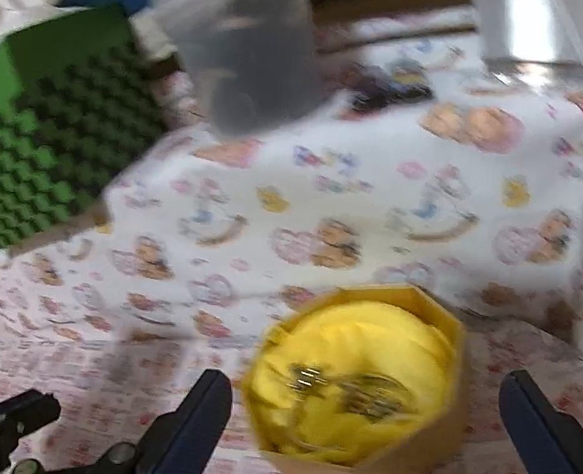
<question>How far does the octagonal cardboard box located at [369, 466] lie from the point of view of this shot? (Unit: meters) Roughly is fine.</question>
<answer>Approximately 0.13 meters.</answer>
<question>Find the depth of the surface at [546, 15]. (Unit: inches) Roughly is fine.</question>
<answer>It's roughly 6 inches from the lens.</answer>
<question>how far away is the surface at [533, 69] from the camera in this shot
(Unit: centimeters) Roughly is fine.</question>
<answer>Roughly 18 centimeters from the viewpoint.</answer>
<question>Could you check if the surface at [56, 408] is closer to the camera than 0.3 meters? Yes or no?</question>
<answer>Yes</answer>
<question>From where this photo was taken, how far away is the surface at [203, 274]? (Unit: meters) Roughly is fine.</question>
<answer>Roughly 0.26 meters from the viewpoint.</answer>
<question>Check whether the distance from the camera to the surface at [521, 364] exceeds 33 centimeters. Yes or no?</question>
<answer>No</answer>
